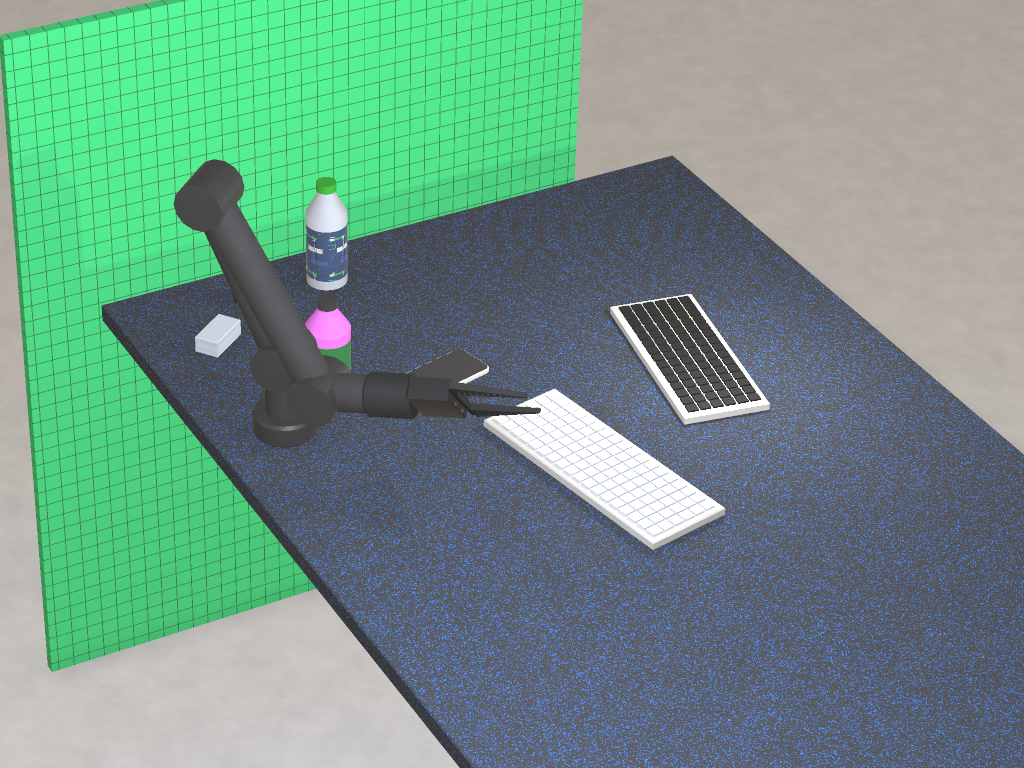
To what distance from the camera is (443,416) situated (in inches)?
159.23

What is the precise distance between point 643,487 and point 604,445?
0.356ft

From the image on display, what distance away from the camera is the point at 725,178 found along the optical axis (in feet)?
21.70

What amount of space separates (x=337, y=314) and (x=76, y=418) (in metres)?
0.90

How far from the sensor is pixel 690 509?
157.09 inches

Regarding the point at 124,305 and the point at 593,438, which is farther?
the point at 124,305

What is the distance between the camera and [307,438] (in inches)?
162.00

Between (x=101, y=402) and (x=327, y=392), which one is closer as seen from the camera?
(x=327, y=392)

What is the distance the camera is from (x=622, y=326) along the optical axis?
436.9 cm

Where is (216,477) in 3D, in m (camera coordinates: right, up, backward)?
(-0.509, -0.161, -5.107)

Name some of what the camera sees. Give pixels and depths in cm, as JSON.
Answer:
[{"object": "block", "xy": [218, 335], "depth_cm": 429.1}, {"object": "bottle", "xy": [326, 238], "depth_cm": 439.6}]

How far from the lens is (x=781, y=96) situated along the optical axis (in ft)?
22.75

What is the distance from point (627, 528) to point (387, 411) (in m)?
0.36

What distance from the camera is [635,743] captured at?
3.62 metres

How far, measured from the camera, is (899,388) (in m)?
4.27

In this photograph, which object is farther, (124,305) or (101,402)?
(101,402)

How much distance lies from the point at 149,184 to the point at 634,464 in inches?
42.43

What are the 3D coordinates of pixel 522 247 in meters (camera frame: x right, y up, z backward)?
(0.016, 0.210, -4.564)
